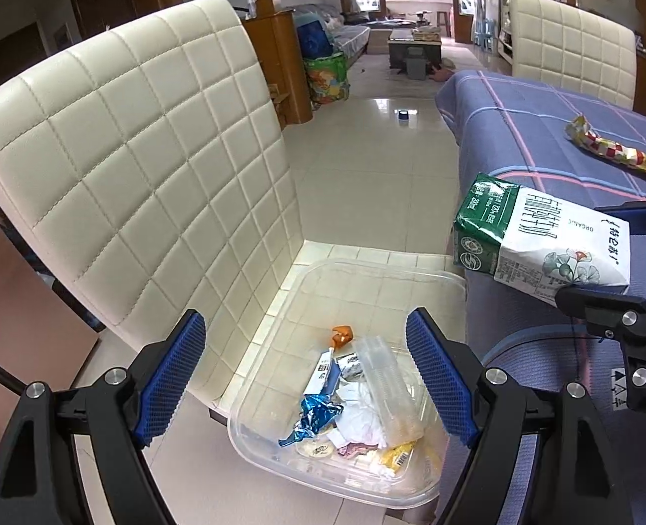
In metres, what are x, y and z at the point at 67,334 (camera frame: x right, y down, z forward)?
(-1.025, 0.322, 0.916)

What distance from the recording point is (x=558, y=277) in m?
0.115

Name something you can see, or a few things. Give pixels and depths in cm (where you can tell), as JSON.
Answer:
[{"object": "blue foil wrapper", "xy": [314, 417], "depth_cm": 35.6}, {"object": "cream quilted chair", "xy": [146, 151], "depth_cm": 26.1}, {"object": "clear plastic bin", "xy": [386, 276]}]

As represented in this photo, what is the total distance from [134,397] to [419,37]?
3566 millimetres

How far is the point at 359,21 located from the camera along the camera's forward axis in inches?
163.70

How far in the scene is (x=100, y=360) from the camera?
1011mm

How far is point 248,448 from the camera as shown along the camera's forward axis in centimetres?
25.1

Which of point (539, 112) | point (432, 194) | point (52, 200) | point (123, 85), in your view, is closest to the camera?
point (52, 200)

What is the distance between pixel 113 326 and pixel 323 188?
4.610 feet

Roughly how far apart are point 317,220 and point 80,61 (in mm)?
1248

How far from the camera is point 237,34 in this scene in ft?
1.080

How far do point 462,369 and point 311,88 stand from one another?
8.704 ft

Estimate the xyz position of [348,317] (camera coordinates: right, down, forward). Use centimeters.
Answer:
(4.3, 9.3, 51.2)

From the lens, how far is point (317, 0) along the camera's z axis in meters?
3.819

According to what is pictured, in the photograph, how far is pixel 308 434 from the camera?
353 mm

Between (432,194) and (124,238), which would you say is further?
(432,194)

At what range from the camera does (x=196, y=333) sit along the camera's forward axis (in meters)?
0.103

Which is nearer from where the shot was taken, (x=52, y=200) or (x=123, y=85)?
(x=52, y=200)
